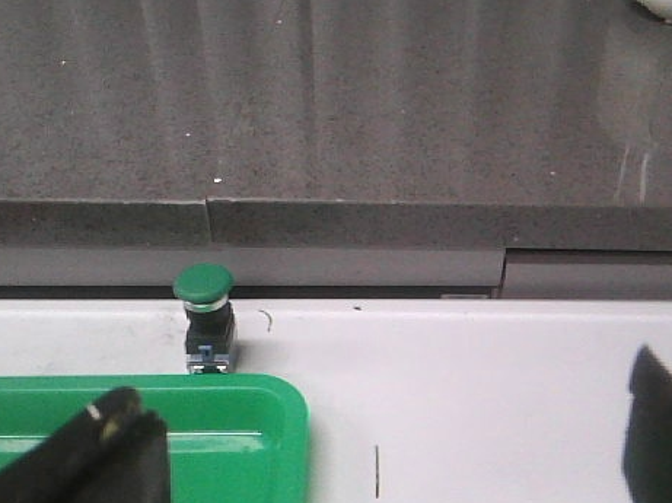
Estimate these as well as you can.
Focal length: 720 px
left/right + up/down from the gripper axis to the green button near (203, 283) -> left by 11.8 cm and down by 12.2 cm
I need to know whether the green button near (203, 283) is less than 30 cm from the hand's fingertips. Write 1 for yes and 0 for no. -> 0
